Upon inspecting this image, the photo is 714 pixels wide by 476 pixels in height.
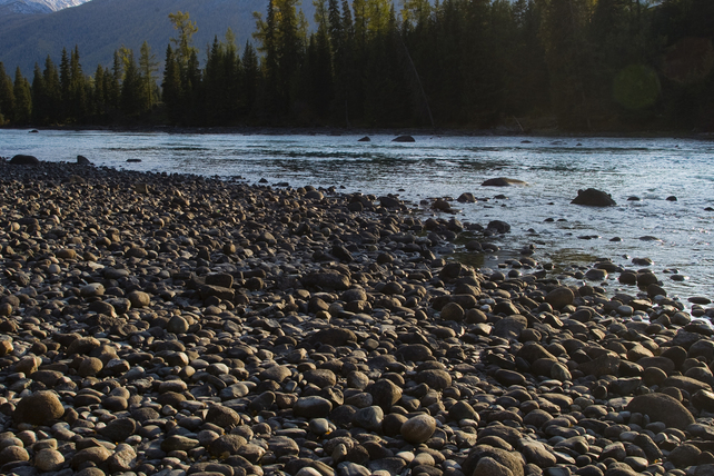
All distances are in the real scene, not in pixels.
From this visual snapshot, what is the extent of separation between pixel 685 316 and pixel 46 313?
7.14m

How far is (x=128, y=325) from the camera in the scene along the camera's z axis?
613 centimetres

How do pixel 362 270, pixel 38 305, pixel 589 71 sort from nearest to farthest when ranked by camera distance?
pixel 38 305, pixel 362 270, pixel 589 71

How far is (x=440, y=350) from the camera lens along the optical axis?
6.07m

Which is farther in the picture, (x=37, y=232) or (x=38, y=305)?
(x=37, y=232)

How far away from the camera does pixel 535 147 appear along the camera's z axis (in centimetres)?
4163

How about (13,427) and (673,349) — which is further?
(673,349)

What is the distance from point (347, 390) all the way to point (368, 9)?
77.5 metres

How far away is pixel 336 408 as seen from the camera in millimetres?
4653

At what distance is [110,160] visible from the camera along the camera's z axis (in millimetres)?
31722

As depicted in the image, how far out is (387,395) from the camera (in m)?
4.73

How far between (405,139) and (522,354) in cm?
4485

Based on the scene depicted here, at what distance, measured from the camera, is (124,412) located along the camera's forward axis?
434cm

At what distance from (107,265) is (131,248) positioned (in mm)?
852

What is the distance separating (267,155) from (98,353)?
1282 inches

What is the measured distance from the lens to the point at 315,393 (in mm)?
4861

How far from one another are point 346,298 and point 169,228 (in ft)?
18.7

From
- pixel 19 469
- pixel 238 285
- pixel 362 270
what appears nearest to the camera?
pixel 19 469

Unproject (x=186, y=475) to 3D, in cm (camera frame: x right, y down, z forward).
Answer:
(-101, 139, 361)

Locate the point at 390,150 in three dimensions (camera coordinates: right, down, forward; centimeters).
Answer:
(207, -552, 3988)

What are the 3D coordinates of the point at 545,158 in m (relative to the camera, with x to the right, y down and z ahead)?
(9.42, -4.02, 32.55)

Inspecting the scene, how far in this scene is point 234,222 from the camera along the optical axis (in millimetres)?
13050

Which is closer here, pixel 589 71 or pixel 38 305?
pixel 38 305
